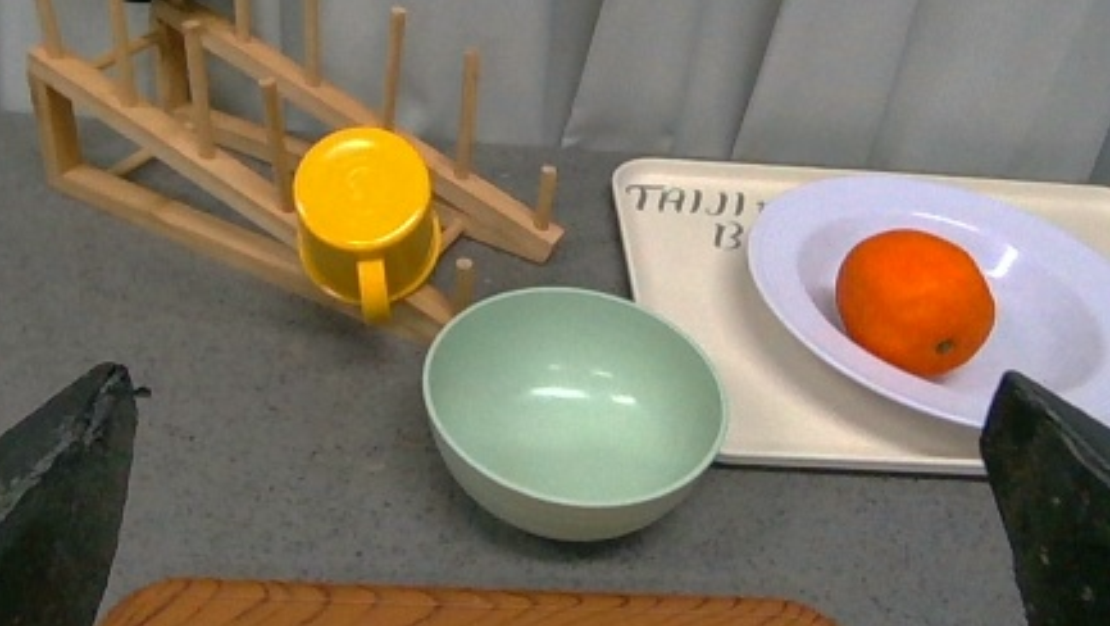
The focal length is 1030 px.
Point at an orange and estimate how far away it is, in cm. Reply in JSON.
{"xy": [913, 301], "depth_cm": 52.6}
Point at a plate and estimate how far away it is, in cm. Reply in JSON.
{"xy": [1080, 329], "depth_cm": 59.2}
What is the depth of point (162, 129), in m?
0.59
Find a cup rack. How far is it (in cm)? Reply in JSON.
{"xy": [203, 134], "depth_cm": 59.7}
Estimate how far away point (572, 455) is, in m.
0.49
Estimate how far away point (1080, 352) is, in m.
0.58
